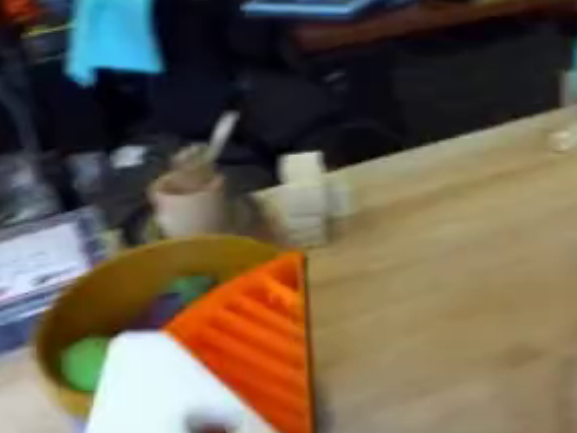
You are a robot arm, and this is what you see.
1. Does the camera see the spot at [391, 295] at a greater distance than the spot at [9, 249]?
no
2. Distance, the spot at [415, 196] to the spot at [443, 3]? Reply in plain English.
107.0 centimeters
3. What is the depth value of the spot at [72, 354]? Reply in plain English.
Approximately 34.3 centimeters.
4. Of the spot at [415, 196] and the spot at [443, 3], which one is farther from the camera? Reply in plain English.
The more distant is the spot at [443, 3].
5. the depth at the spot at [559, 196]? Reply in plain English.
Approximately 59.8 centimeters.
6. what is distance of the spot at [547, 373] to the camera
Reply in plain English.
It's roughly 42.6 centimeters from the lens.
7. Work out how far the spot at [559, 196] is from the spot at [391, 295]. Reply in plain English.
Around 18.5 centimeters, point to point.
